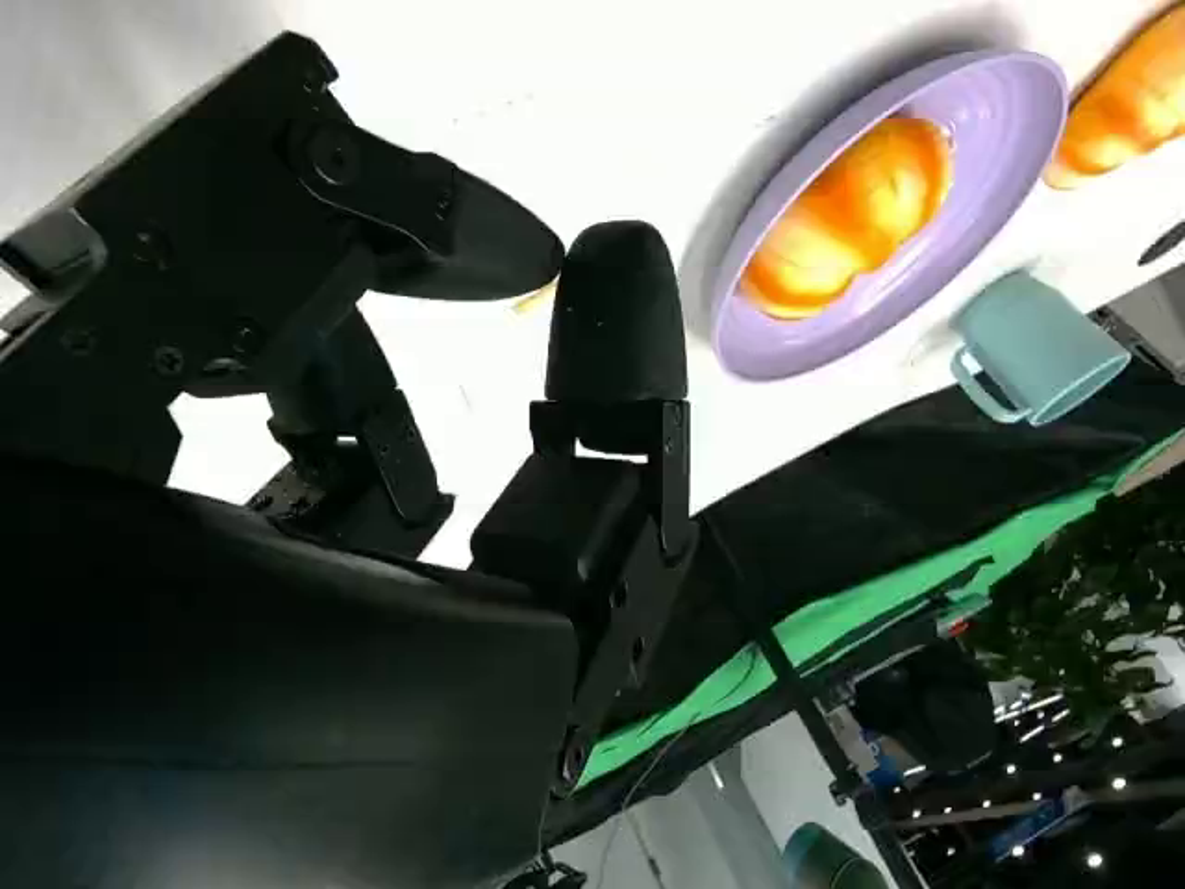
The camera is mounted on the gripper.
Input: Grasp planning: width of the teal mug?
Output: 11.6 centimeters
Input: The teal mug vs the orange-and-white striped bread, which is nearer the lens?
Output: the orange-and-white striped bread
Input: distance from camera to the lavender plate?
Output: 34.4 centimeters
